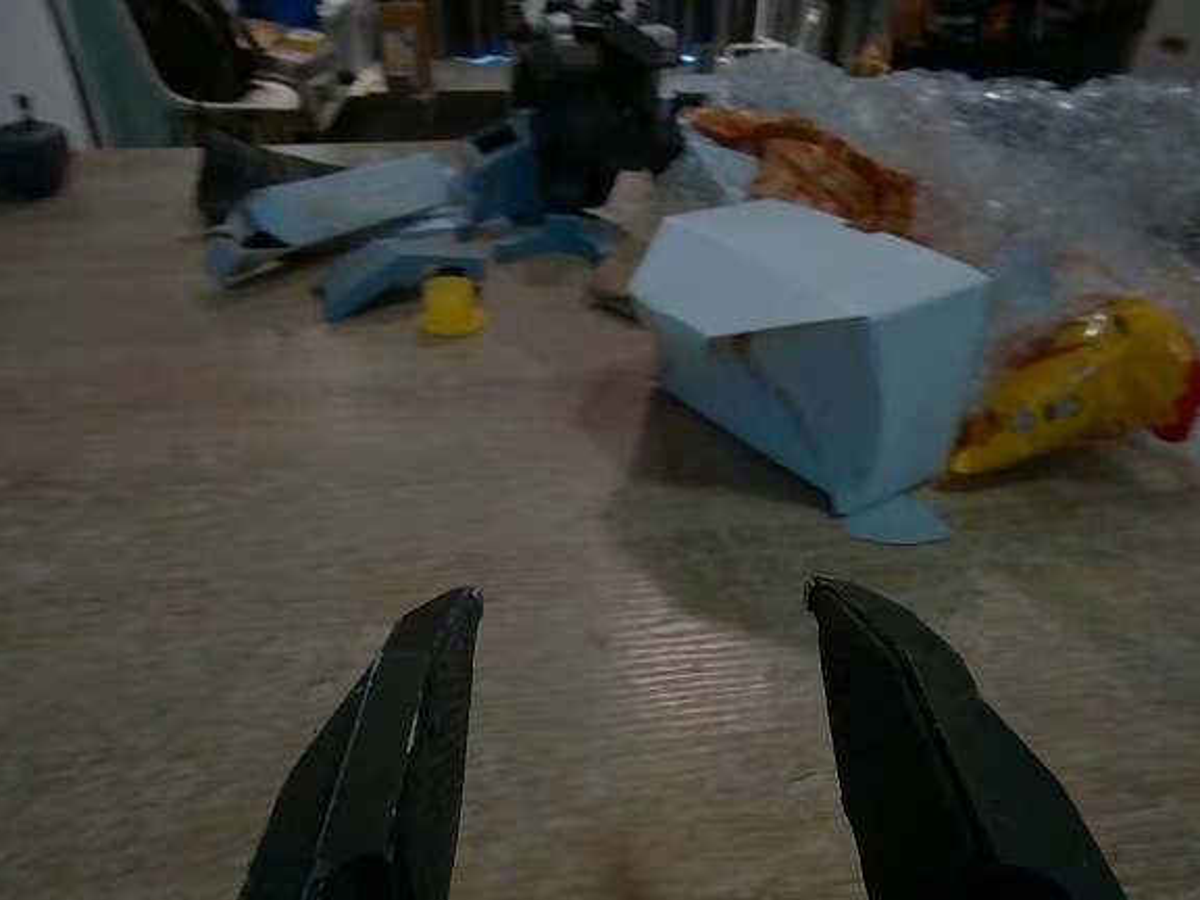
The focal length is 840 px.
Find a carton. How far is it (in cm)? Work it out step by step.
Pixel: (813, 344)
Endpoints: (638, 306), (962, 414)
Size in the image = √((962 - 638)² + (414 - 306)²) = 342 px
Actual size ≈ 9.8 cm
Distance from the camera = focal length × actual size / size in the image = 840 × 9.8 / 342 = 24.1 cm
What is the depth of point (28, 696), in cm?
18.2
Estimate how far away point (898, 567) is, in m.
0.22
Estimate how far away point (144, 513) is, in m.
0.24
